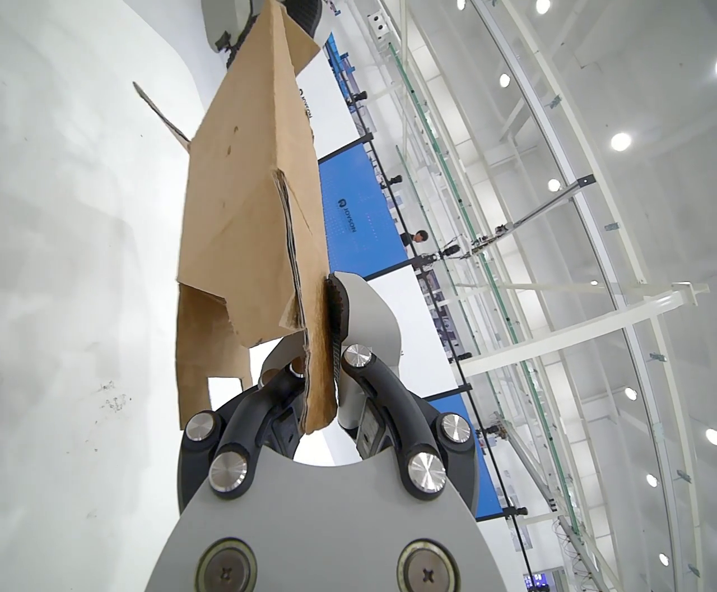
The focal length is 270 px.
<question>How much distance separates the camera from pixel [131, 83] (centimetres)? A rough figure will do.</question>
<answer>37 cm</answer>
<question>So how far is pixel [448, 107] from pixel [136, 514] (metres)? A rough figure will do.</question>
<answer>5.73 m</answer>
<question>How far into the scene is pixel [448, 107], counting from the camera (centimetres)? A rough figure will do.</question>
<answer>448 cm</answer>
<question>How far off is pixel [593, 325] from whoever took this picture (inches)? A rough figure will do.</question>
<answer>90 in</answer>
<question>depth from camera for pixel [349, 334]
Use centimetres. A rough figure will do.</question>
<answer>9 cm</answer>
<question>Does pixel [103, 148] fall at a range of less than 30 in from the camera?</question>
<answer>yep</answer>
